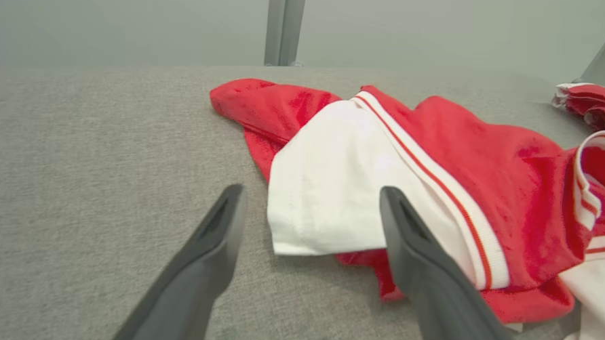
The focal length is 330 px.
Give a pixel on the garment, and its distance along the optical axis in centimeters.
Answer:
[475,184], 18.4 centimeters

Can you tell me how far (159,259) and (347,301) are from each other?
100 millimetres

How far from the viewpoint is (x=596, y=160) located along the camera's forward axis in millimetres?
216

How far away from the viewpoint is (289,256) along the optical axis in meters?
0.184

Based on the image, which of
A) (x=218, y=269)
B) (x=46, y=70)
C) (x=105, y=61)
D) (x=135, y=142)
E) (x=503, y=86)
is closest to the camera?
(x=218, y=269)

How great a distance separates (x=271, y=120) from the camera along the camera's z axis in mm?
245

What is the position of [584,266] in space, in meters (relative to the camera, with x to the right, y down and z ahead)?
(0.164, 0.056, 0.187)

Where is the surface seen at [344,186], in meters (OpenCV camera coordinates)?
(0.023, 0.009, 0.177)

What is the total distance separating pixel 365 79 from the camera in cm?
40.6

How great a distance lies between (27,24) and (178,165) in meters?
0.513

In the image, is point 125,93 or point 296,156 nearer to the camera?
point 296,156

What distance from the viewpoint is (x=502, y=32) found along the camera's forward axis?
0.853 metres

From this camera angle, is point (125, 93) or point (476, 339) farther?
point (125, 93)

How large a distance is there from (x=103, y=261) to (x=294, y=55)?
635 millimetres

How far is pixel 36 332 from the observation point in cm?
13.4

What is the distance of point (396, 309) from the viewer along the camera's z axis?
6.83 inches

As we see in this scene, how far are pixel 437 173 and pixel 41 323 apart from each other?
0.212 meters

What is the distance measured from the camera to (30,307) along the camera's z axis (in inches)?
5.54
